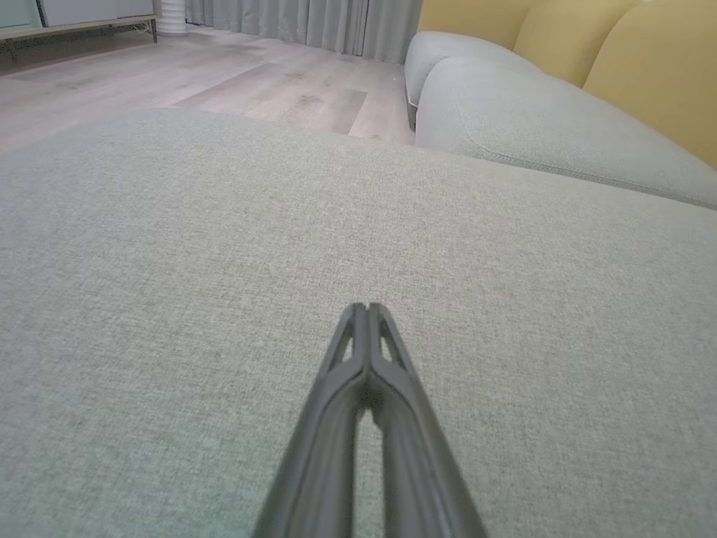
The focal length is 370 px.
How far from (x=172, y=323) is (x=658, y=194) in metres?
0.727

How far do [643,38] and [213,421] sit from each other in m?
1.569

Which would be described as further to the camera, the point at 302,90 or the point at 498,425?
the point at 302,90

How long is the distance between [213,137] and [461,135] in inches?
18.49

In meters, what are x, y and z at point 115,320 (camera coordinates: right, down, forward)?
(-0.108, 0.023, 0.161)

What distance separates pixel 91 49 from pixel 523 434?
2.834m

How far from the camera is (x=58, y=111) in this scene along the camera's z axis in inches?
51.34

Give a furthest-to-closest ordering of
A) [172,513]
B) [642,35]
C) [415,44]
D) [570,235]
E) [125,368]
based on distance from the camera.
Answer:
[415,44] → [642,35] → [570,235] → [125,368] → [172,513]

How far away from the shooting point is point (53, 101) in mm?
1371

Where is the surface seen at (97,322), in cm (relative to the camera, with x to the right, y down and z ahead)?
(-11.4, 2.3, 15.8)

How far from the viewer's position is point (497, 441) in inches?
5.53

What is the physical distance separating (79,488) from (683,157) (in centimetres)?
94.9

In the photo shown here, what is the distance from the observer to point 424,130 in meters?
1.105

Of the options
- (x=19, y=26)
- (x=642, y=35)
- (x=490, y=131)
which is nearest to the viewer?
(x=490, y=131)

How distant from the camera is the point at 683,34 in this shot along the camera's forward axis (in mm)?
947

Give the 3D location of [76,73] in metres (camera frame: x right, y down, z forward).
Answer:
(-1.290, -0.896, 1.672)

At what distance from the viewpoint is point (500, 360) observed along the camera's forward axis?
168 mm

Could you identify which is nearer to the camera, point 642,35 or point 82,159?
point 82,159

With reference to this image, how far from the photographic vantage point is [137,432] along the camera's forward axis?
0.128 meters

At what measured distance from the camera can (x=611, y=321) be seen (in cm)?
19.6

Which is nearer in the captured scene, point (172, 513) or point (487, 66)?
point (172, 513)

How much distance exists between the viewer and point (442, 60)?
1.419m

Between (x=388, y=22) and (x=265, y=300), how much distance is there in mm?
3662
